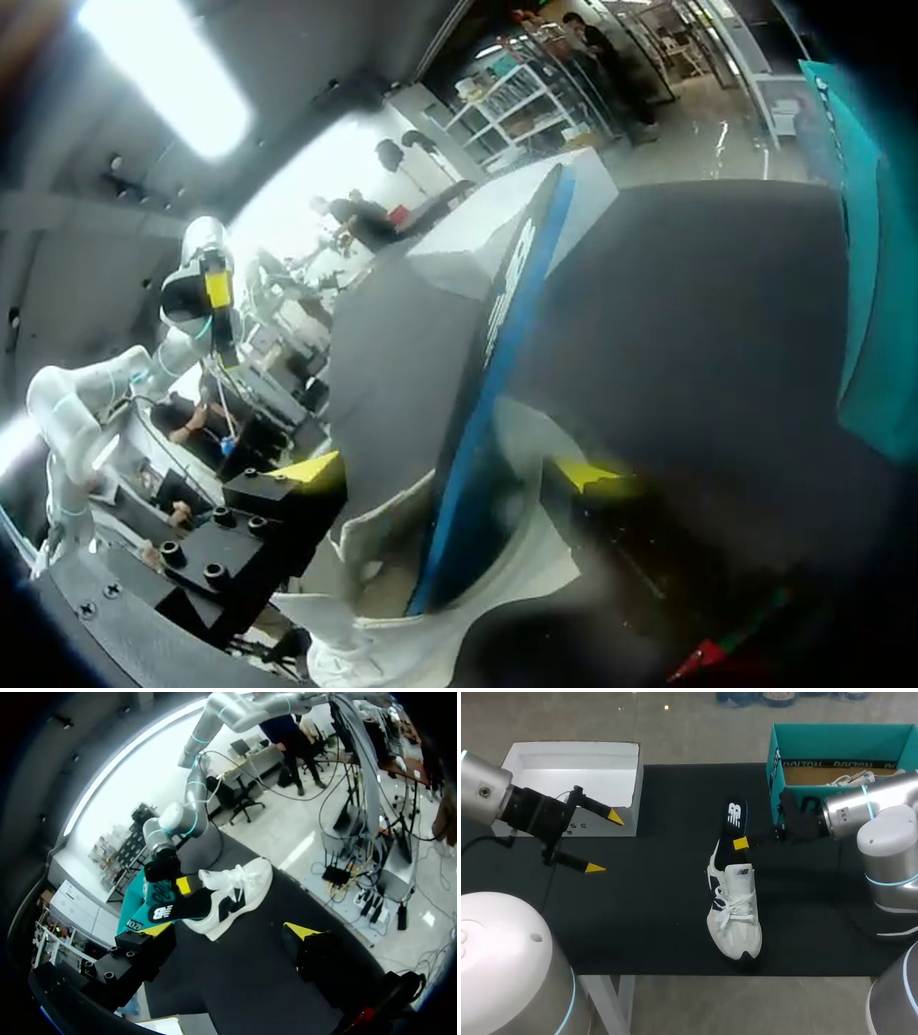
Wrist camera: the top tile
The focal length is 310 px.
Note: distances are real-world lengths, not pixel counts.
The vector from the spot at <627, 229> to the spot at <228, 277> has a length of 488 mm.
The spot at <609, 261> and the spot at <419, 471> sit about 330 mm from each other.
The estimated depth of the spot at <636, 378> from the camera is 212 mm.
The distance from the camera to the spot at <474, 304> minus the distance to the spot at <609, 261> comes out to 172 mm.
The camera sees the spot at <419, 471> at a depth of 310 mm.
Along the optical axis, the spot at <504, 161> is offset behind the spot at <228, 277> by 3076 mm.
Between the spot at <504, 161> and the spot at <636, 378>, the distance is 3906 mm.
